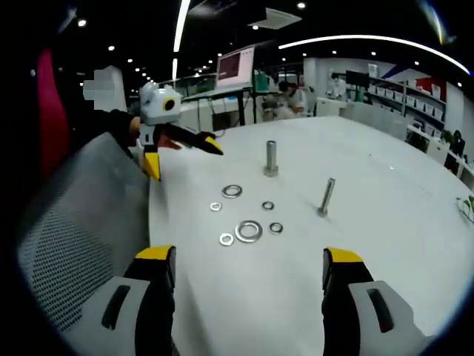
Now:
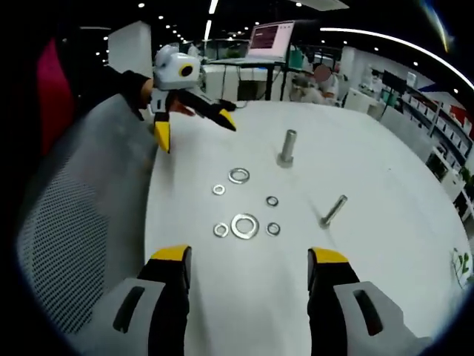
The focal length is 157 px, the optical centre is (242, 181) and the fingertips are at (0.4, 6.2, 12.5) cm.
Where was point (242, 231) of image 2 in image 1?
[246, 236]
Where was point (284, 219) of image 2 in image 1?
[284, 218]
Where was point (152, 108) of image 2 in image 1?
[142, 142]
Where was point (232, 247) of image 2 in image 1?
[239, 252]
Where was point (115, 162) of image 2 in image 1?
[112, 197]
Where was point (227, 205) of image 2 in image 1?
[226, 217]
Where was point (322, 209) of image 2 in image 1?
[315, 201]
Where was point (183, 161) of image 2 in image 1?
[176, 192]
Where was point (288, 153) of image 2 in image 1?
[272, 162]
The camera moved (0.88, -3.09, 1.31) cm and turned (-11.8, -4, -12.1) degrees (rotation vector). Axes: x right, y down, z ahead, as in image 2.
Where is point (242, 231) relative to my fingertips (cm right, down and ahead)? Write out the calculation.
In image 1: (246, 236)
Lens distortion: small
With the camera's turn undone = (246, 236) rotated by (11.8, 4, 12.1) degrees = (249, 203)
Parallax in y = 203 - 231 = -28 px
Pixels from centre = 203 - 181 = 22 px
Depth = (focal length · move down - pixels from centre · move ahead) / parallax = (157 · (-3.09) - 22 · 1.31) / (-28) = (-485.13 - 28.82) / (-28) = -513.95 / (-28) = 18.4 cm
Right of the camera ≈ -0.1 cm
Down from the camera ≈ 6.1 cm
Offset = (right, down, depth) - fingertips = (-0.1, 6.1, 18.4) - (0.4, 6.2, 12.5) = (-0.5, -0.1, 5.9) cm
Would the fingertips close on that exact spot? no
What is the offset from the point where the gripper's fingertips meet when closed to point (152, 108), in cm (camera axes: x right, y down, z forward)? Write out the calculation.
In image 1: (142, 142)
Lens distortion: too large to triangulate
Depth by eye ≈ 21.5 cm
Right of the camera ≈ -15.3 cm
Down from the camera ≈ -12.3 cm
Offset = (right, down, depth) - fingertips = (-15.3, -12.3, 21.5) - (0.4, 6.2, 12.5) = (-15.7, -18.5, 9.0) cm
Would the fingertips close on that exact spot? no
